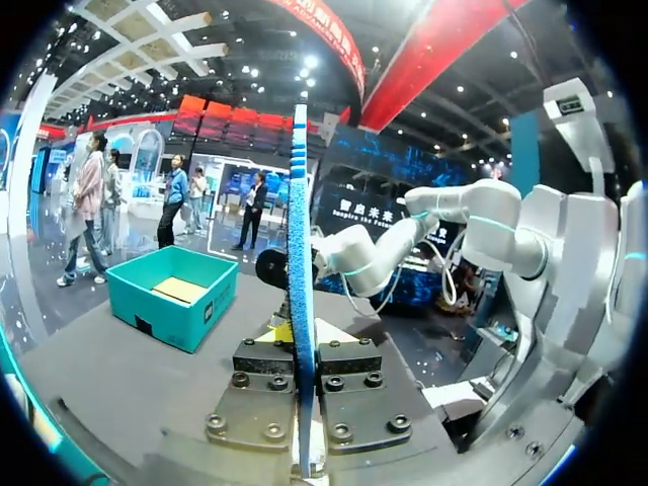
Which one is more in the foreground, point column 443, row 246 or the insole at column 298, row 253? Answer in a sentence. Depth-wise, of point column 443, row 246 and the insole at column 298, row 253, the nearer is the insole at column 298, row 253.
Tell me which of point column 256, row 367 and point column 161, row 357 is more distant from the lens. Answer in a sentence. Of point column 256, row 367 and point column 161, row 357, the one farther from the camera is point column 161, row 357.
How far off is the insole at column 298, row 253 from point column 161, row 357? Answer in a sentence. The distance of point column 161, row 357 from the insole at column 298, row 253 is about 0.52 m.
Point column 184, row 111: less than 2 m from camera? No.
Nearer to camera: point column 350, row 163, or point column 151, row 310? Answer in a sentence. In the depth comparison of point column 350, row 163 and point column 151, row 310, the closer one is point column 151, row 310.
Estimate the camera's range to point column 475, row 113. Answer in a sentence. From the viewpoint of this photo, point column 475, row 113 is 2.98 m away.
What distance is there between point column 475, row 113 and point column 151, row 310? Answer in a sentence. Point column 151, row 310 lies at a distance from point column 475, row 113 of about 5.40 m.
